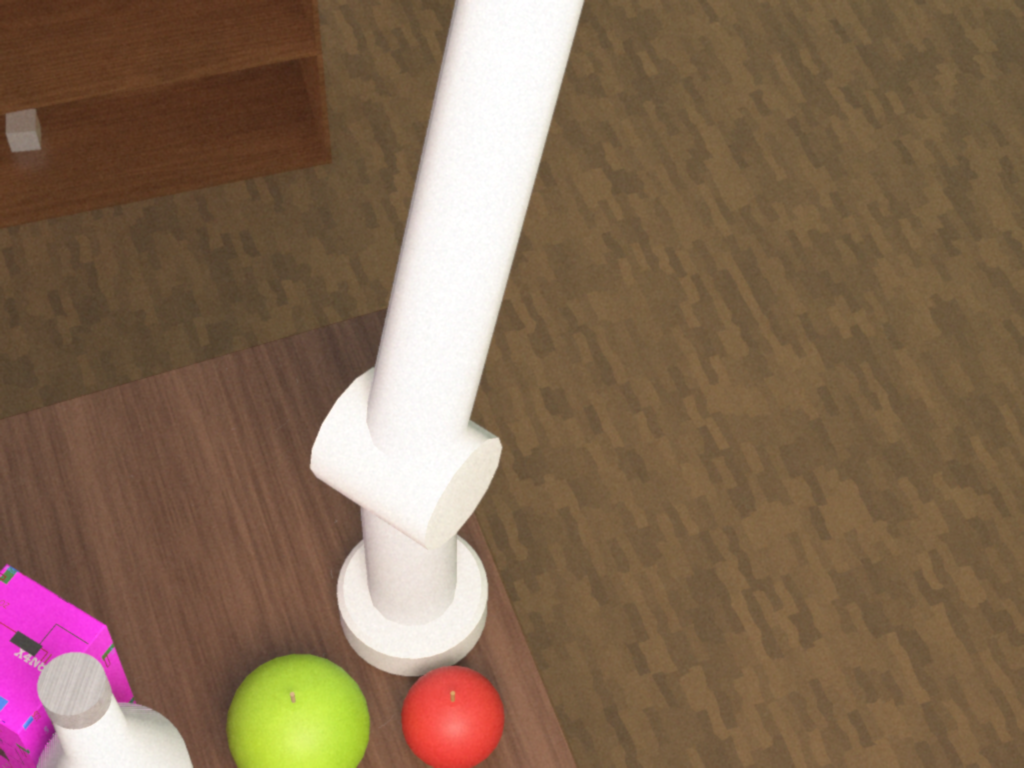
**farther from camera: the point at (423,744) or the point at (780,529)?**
the point at (780,529)

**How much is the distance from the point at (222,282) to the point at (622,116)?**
0.6 meters

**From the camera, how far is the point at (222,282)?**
2.2 meters

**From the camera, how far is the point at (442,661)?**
1.1 meters

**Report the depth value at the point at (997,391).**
2.2 meters

